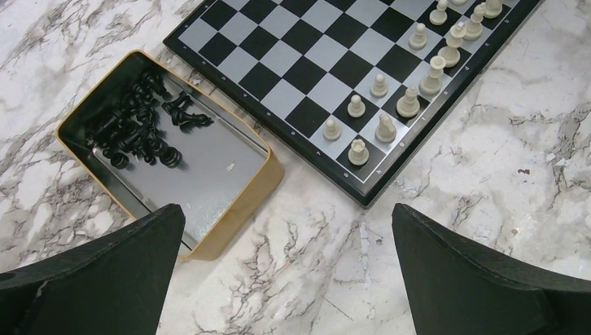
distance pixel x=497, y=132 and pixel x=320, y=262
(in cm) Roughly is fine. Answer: ~20 cm
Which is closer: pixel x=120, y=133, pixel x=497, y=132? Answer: Pixel x=497, y=132
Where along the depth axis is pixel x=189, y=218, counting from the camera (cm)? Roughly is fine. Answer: ~33 cm
